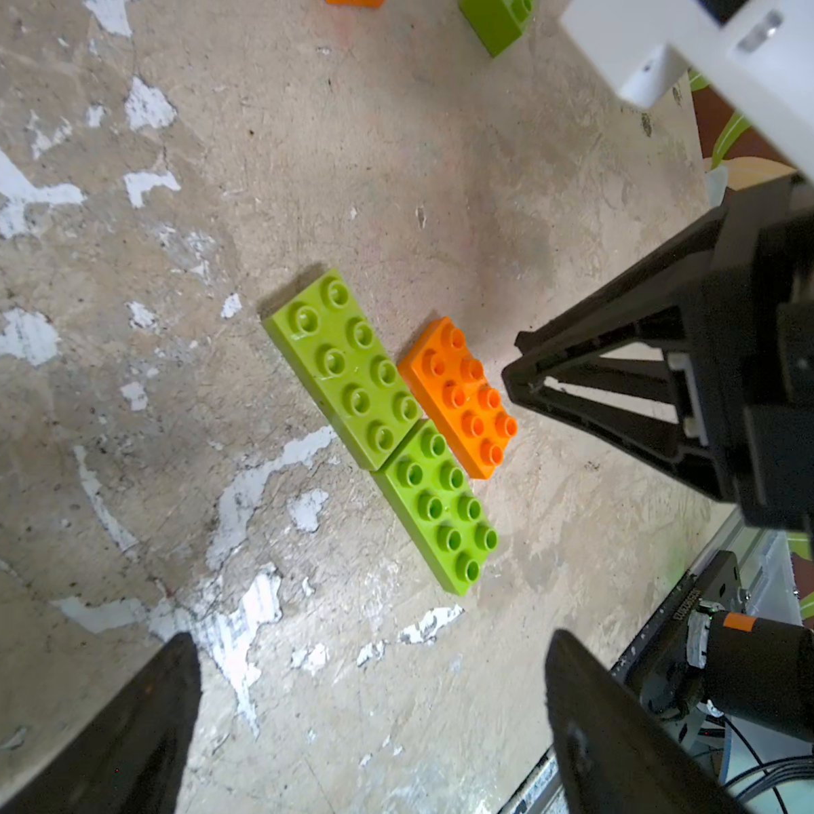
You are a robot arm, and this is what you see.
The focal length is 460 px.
The left/right gap between the gripper fingers and the orange brick seen at x=439, y=368 measures 2.6 cm right.
Only counting the approach direction, the orange brick seen at x=439, y=368 is forward of the fingertip plane by 11.4 cm.
The photo places the longer lime green brick seen at x=322, y=332 at a depth of 15.6 cm.
In the plane perpendicular to the gripper's axis, the tool must move to align with the longer lime green brick seen at x=322, y=332 by 1.9 cm left and 3.7 cm up.
